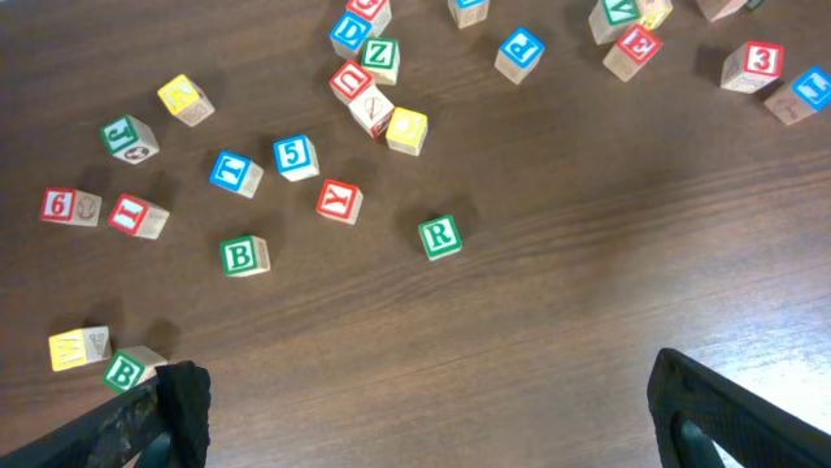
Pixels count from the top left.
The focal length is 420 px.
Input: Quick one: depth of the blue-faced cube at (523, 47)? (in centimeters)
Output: 37.9 centimeters.
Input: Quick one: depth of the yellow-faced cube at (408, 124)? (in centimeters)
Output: 37.4 centimeters.
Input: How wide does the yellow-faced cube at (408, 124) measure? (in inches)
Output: 1.3 inches.
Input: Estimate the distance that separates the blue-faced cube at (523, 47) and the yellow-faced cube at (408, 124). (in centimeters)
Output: 12.6 centimeters.
